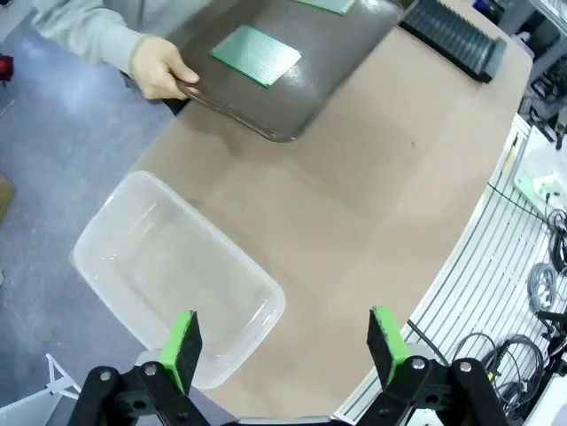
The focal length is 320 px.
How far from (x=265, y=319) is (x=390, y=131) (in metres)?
0.43

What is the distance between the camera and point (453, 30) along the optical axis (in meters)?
0.64

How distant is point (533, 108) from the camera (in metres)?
1.54

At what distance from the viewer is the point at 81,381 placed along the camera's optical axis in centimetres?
127.8

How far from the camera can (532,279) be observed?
68.6cm

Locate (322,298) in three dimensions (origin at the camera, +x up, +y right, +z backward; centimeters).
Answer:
(-14.5, 6.9, -54.8)

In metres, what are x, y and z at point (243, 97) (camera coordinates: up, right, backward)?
(0.163, -0.056, -0.414)

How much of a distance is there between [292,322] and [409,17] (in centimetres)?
74.5

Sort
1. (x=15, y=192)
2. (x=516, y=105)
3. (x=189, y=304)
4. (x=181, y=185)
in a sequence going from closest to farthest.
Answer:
(x=189, y=304), (x=181, y=185), (x=516, y=105), (x=15, y=192)

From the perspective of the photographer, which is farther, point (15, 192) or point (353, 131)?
point (15, 192)

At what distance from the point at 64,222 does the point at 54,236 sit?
10.1 centimetres

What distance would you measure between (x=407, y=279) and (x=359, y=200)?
0.572 feet

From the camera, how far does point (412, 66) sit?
0.64 metres

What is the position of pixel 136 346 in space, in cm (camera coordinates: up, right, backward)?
(-62.4, -70.7, -133.7)

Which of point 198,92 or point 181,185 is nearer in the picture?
point 198,92

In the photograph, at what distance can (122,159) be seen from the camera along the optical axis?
1.51 metres

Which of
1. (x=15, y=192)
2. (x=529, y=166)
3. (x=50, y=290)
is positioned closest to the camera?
(x=529, y=166)

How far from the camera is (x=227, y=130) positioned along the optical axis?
1.966ft

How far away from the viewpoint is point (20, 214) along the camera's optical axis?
56.33 inches

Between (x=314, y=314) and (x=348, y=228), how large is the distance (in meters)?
0.17

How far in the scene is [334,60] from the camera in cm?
41.7

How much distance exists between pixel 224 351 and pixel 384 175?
43.8cm

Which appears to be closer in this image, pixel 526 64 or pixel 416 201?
pixel 416 201
